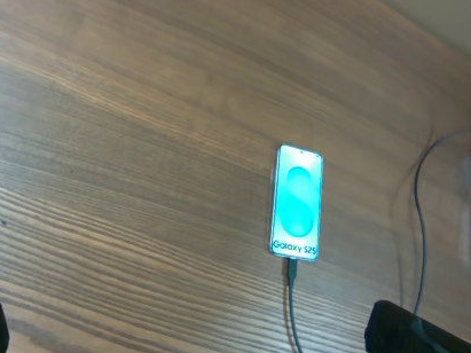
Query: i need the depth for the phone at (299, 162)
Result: I'd estimate 494 mm.
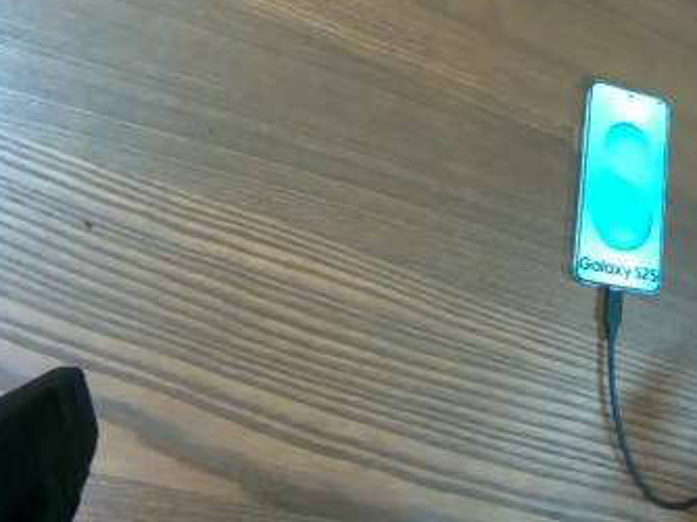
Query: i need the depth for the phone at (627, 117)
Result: I'd estimate 493 mm.
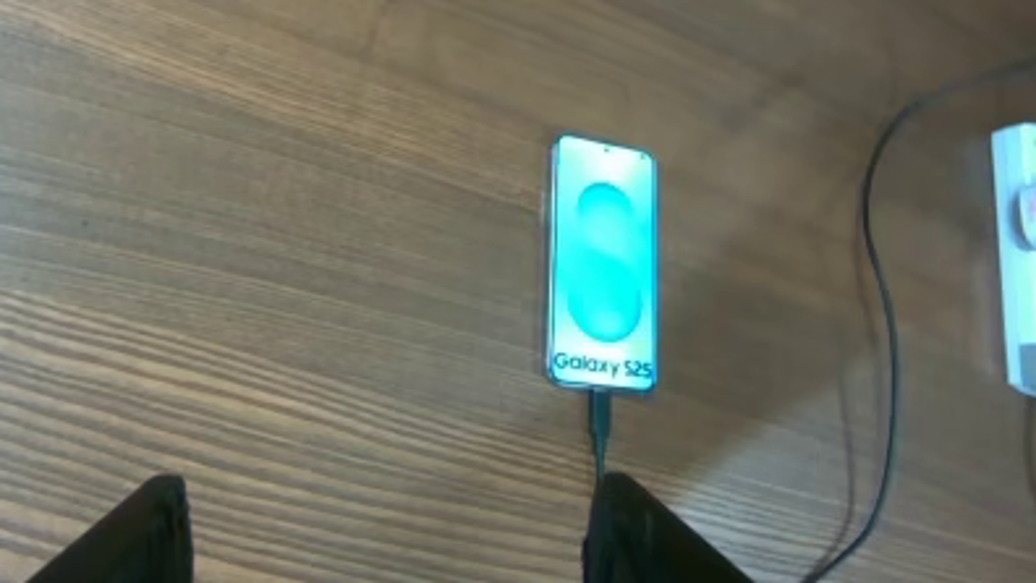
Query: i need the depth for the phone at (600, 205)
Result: I'd estimate 496 mm.
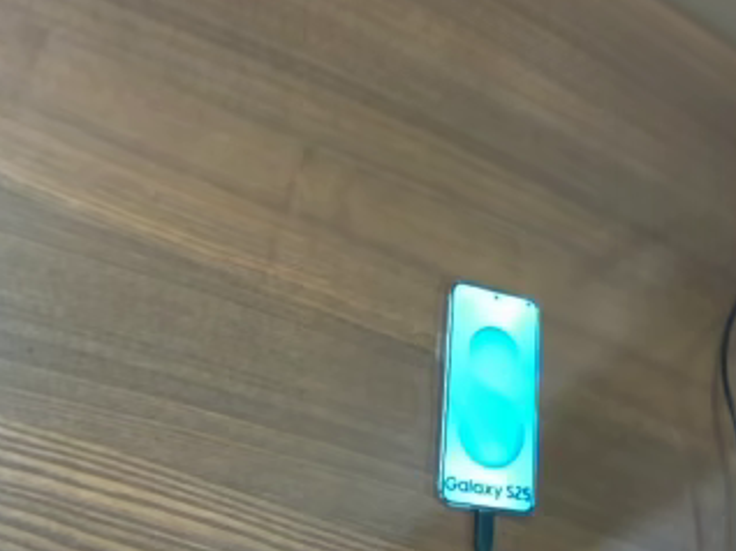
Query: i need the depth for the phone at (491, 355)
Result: I'd estimate 492 mm.
